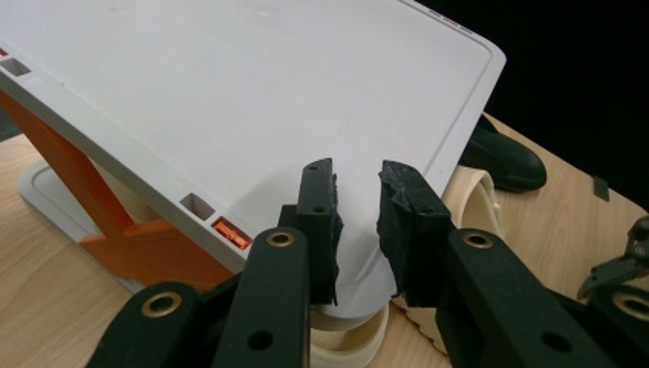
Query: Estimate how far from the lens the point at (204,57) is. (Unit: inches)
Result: 5.7 inches
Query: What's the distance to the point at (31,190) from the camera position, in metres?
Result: 0.251 metres
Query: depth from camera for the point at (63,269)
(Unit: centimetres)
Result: 23.3 centimetres
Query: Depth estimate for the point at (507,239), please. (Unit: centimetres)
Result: 36.6 centimetres
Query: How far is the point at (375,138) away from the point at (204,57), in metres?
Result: 0.083 metres
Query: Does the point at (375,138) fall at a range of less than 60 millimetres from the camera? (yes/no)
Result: No
